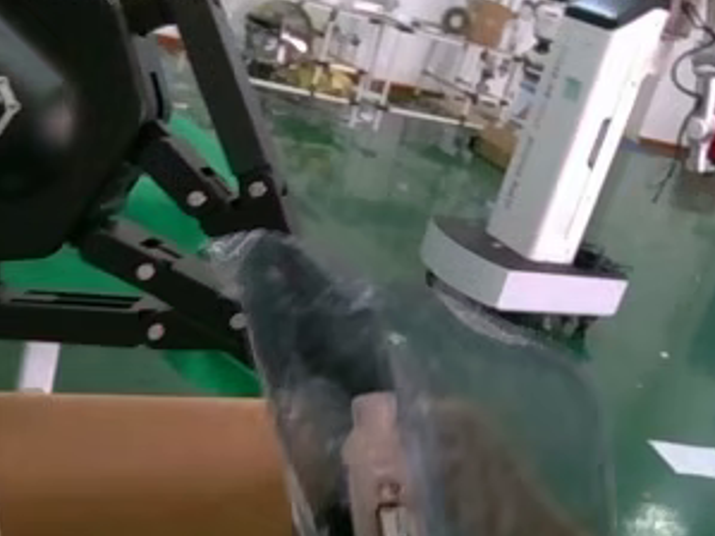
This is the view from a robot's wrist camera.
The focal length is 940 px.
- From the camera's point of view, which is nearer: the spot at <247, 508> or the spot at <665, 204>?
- The spot at <247, 508>.
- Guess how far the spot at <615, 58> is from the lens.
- About 10.1 ft.
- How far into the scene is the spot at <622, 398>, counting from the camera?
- About 10.1 ft.
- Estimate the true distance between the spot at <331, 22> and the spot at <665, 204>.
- About 8.6 ft.
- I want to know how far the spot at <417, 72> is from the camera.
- About 22.0 ft.
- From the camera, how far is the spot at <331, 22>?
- About 20.6 ft.
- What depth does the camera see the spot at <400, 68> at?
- About 21.8 ft.
